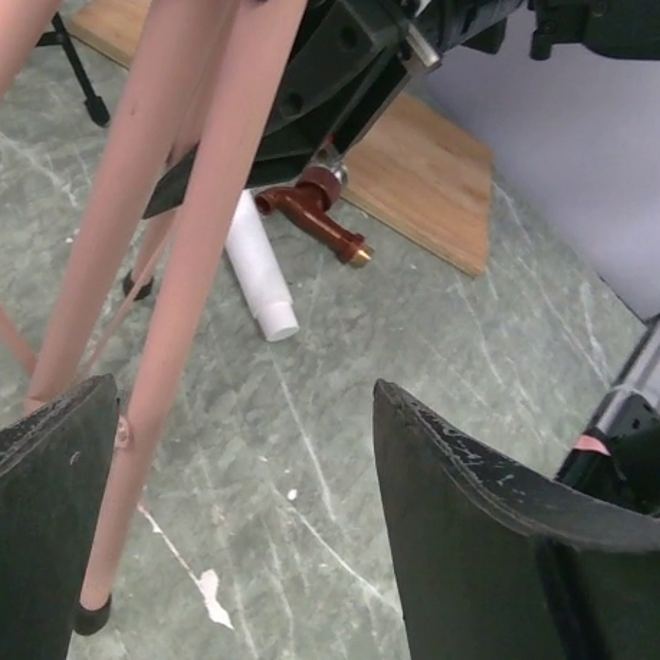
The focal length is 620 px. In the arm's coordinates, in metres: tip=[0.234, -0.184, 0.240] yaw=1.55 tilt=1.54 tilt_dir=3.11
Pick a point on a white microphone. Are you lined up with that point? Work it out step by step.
White microphone: at (258, 272)
Going straight down, the gripper lands at: (69, 597)
Error right in the image ≈ 0.083 m
Error up in the image ≈ 0.224 m
Image right, in the arm's axes = (cos(yaw), sin(yaw)) = (cos(1.55), sin(1.55)) = (0.021, 1.000)
Image up, in the arm's axes = (-sin(yaw), cos(yaw)) = (-1.000, 0.021)
Move = error right * image right + error up * image up = 0.083 * (0.021, 1.000) + 0.224 * (-1.000, 0.021) = (-0.222, 0.088) m
Target = tip + move = (0.234, -0.184) + (-0.222, 0.088) = (0.012, -0.096) m
Length of the move = sqrt((-0.222)^2 + 0.088^2) = 0.239 m
Lined up (within 0.02 m)? 0.239 >= 0.02, so no
